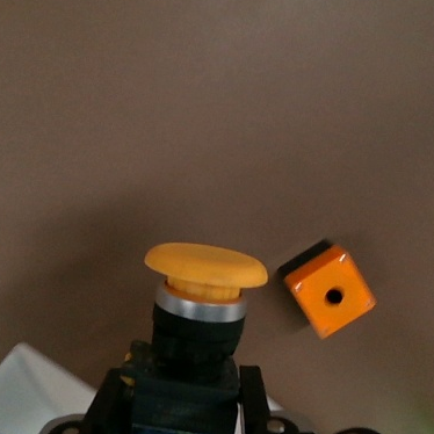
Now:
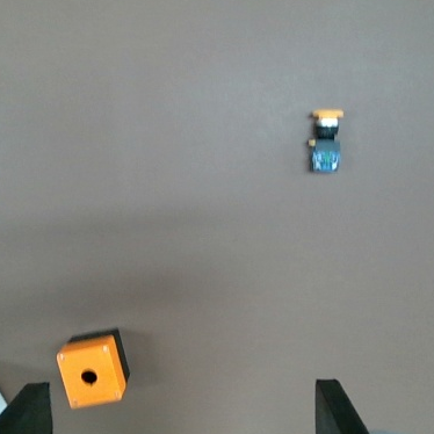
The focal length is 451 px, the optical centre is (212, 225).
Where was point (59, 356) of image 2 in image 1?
[296, 286]
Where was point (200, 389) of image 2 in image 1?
[430, 269]
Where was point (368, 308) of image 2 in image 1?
out of view
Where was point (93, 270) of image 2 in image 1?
[281, 184]
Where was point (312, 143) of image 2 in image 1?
out of view
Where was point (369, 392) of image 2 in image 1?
out of view
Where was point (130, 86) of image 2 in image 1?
out of view
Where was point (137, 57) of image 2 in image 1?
out of view
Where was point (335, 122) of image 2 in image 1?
out of view
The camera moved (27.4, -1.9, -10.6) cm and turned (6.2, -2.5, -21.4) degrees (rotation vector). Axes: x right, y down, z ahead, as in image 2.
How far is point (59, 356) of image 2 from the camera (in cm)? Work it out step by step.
Match in image 1: (296, 286)
Lens distortion: small
Corrected for the turn = (296, 286) rotated by (-6.2, 2.5, 21.4) degrees = (280, 368)
Parallax in x = 280 - 59 = 221 px
Pixels from centre = 280 - 212 = 68 px
Depth = (focal length * move right - pixels from centre * move ahead) / parallax = (451 * 27.4 - 68 * (-10.6)) / 221 = (12357.4 - (-720.8)) / 221 = 13078.2 / 221 = 59.2 cm
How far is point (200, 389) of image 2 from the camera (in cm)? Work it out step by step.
Match in image 1: (430, 269)
Lens distortion: small
Corrected for the turn = (430, 269) rotated by (-6.2, 2.5, 21.4) degrees = (418, 404)
Parallax in x = 418 - 200 = 218 px
Pixels from centre = 418 - 212 = 206 px
Depth = (focal length * move right - pixels from centre * move ahead) / parallax = (451 * 27.4 - 206 * (-10.6)) / 218 = (12357.4 - (-2183.6)) / 218 = 14541 / 218 = 66.7 cm
